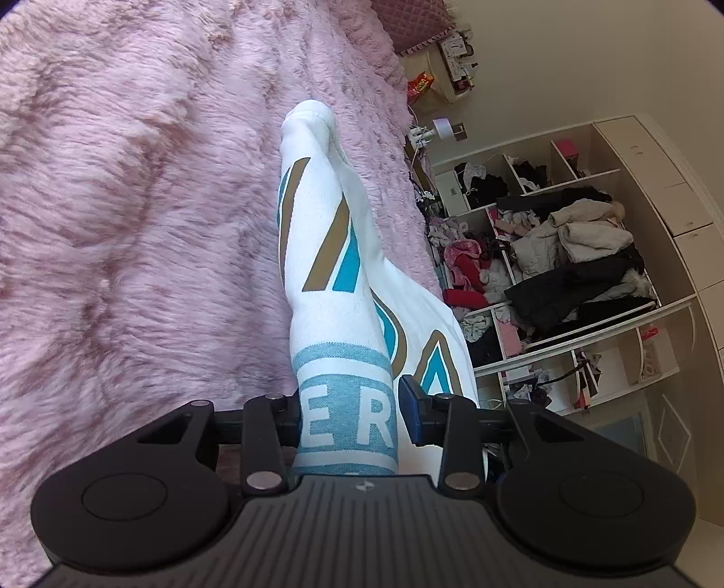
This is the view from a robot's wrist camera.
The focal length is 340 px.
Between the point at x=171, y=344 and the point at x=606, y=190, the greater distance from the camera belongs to the point at x=606, y=190.
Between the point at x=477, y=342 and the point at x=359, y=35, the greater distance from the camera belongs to the point at x=477, y=342.
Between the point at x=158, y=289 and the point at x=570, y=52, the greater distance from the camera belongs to the point at x=570, y=52.
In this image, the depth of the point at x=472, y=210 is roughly 245 centimetres.
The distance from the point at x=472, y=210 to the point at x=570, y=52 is 154 centimetres.
